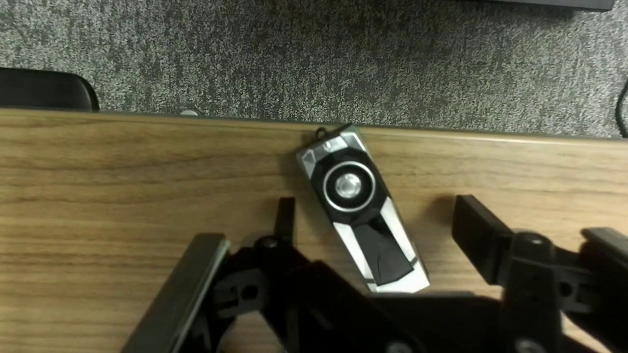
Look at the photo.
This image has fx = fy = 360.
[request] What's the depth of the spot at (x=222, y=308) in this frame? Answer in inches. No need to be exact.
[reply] 4
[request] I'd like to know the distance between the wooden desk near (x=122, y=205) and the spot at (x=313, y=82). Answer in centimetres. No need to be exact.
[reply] 75
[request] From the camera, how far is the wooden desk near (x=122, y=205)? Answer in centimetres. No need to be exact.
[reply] 18
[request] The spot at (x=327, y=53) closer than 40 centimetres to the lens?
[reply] no
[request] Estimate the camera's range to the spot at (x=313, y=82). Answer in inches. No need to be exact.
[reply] 35
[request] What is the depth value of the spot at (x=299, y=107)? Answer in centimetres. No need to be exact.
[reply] 90
